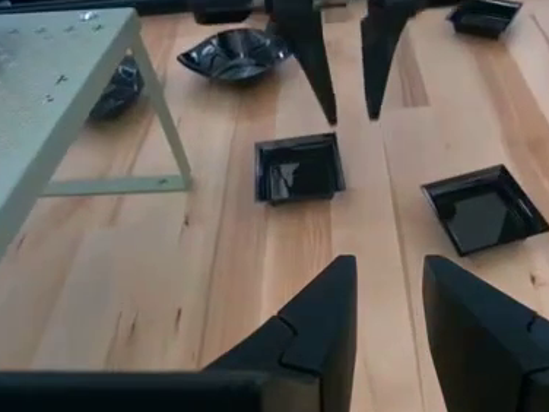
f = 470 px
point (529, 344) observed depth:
6.1 centimetres
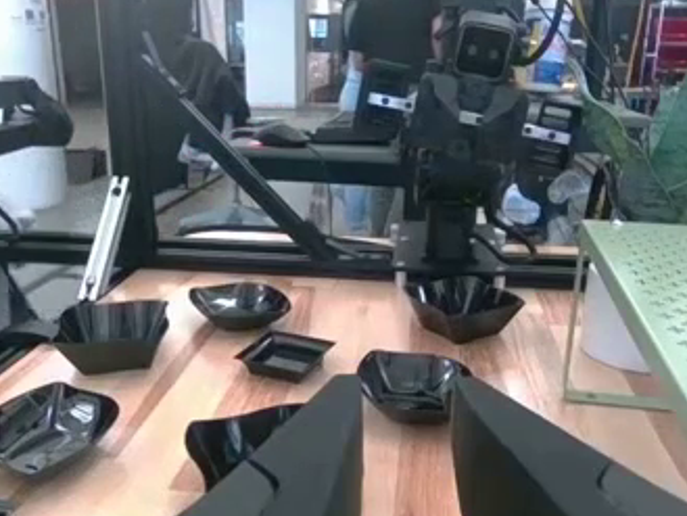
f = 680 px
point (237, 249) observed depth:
83.5 centimetres
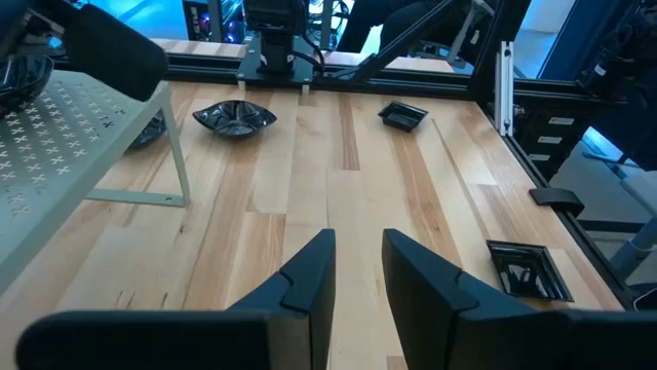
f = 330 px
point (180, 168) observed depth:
32.4 centimetres
